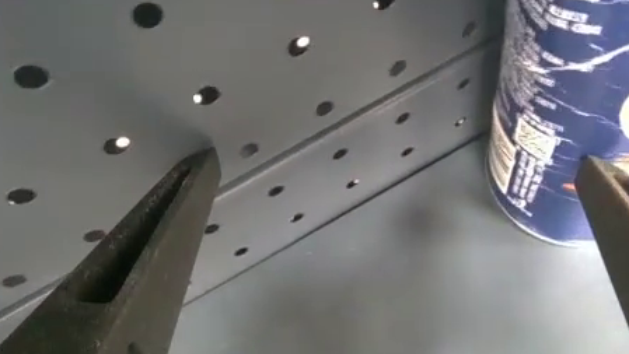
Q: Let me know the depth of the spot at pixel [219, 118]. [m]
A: I'd say 0.122 meters.
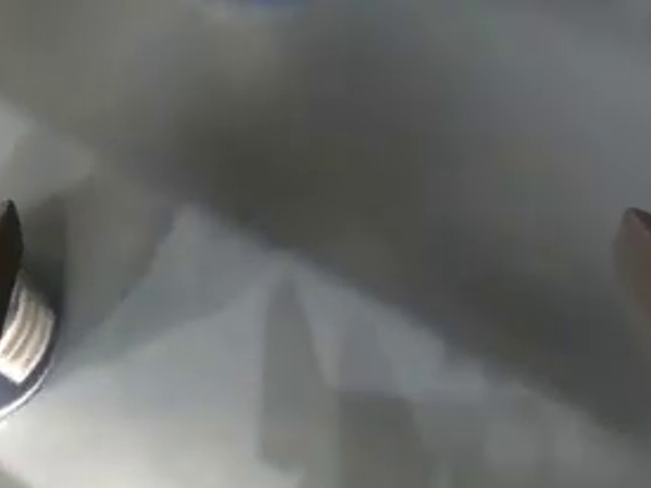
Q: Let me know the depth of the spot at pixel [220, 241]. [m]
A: I'd say 0.307 meters.
